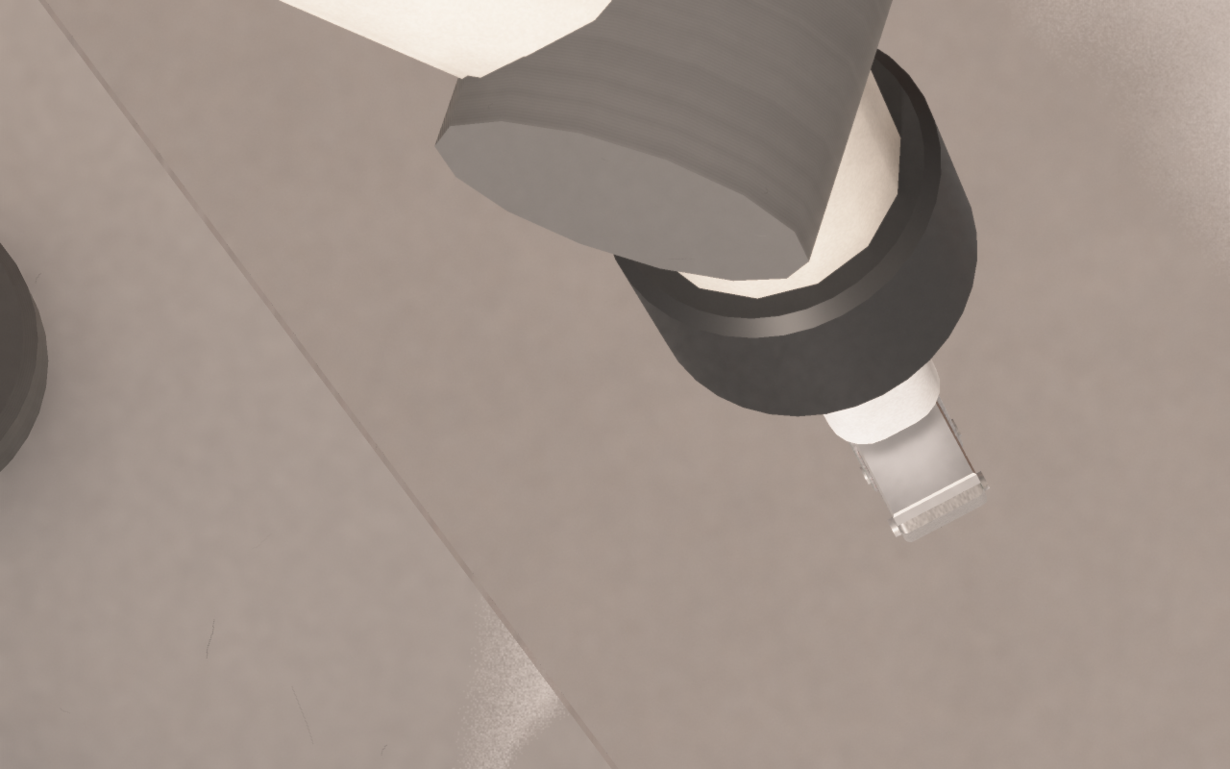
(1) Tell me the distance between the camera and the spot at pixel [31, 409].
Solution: The spot at pixel [31, 409] sits about 1.28 m away.
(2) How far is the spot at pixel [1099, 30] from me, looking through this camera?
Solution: About 2.09 m.
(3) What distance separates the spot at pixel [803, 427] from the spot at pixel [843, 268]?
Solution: I get 1.20 m.
